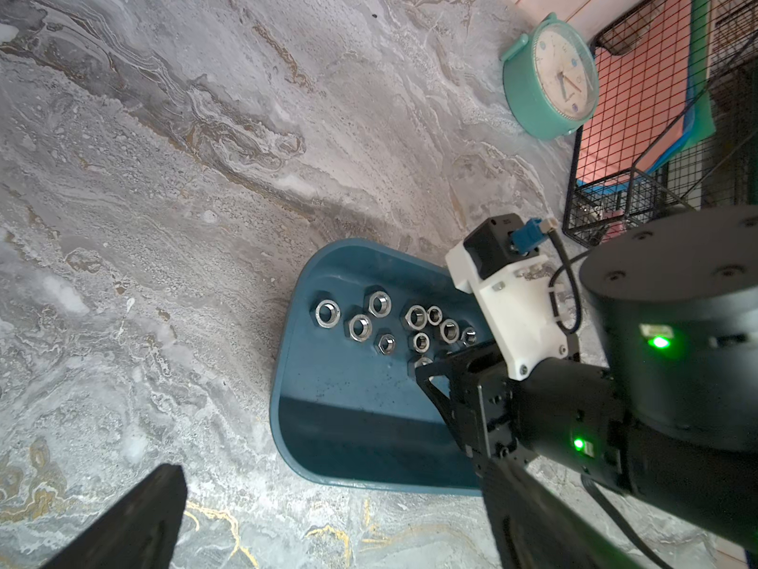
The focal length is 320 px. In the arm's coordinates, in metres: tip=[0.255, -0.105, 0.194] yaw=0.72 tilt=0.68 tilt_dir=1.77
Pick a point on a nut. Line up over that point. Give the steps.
Nut: at (329, 311)
Going straight down, the gripper lands at: (253, 380)
Offset right in the image ~ 0.065 m
Offset up in the image ~ 0.054 m
Image right, in the arm's axes = (cos(yaw), sin(yaw)) = (cos(0.72), sin(0.72)) = (0.752, 0.659)
Image up, in the arm's axes = (-sin(yaw), cos(yaw)) = (-0.659, 0.752)
Move = offset right * image right + offset up * image up = 0.065 * (0.752, 0.659) + 0.054 * (-0.659, 0.752) = (0.013, 0.083) m
New position = tip + move = (0.255, -0.105) + (0.013, 0.083) = (0.268, -0.022) m
Length of the move = sqrt(0.013**2 + 0.083**2) = 0.084 m
Lined up before the move (within 0.02 m)? 0.084 >= 0.02, so no
